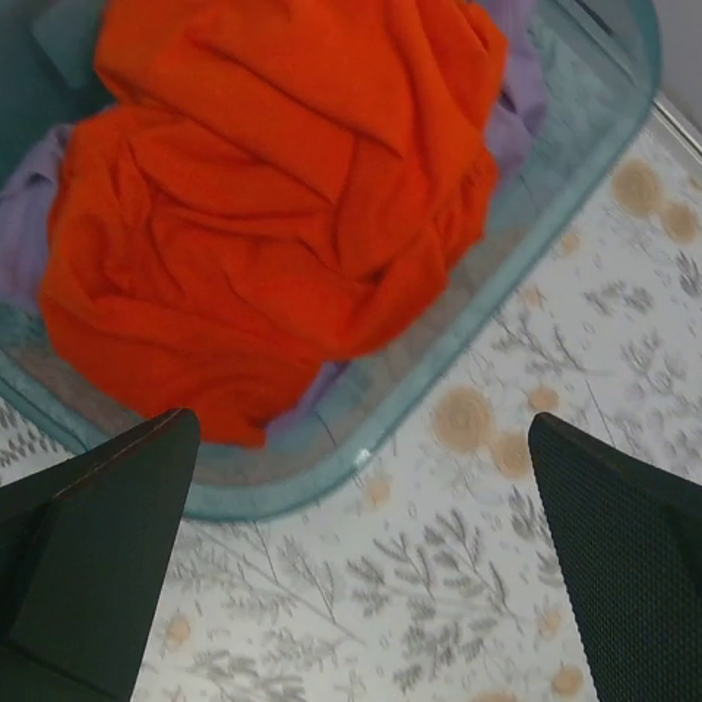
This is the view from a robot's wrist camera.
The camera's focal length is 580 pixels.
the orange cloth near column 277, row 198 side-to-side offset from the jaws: left 4.1 cm
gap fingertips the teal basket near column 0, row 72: 24.1 cm
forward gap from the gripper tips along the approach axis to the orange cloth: 14.9 cm
